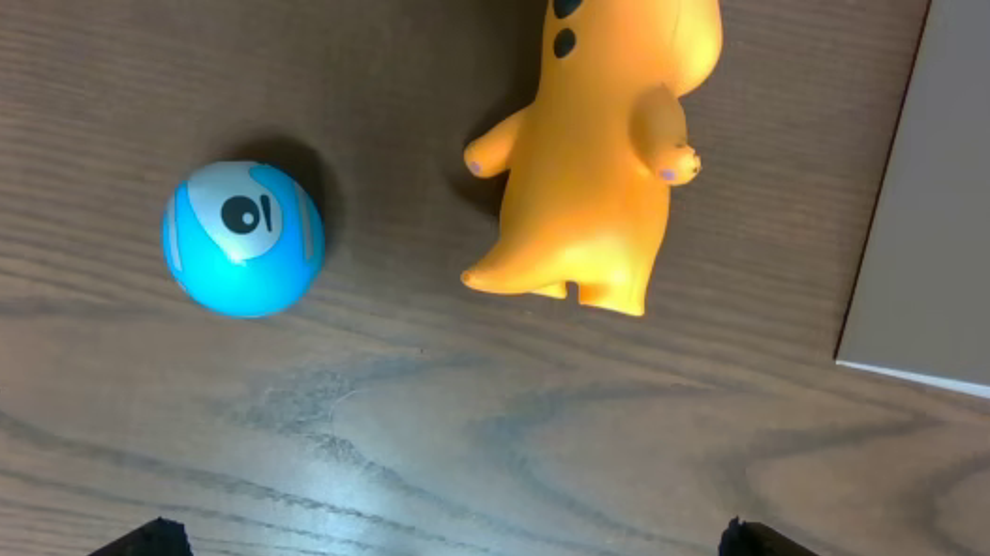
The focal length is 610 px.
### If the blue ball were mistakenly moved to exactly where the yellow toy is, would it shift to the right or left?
right

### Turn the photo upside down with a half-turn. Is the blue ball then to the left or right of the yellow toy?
right

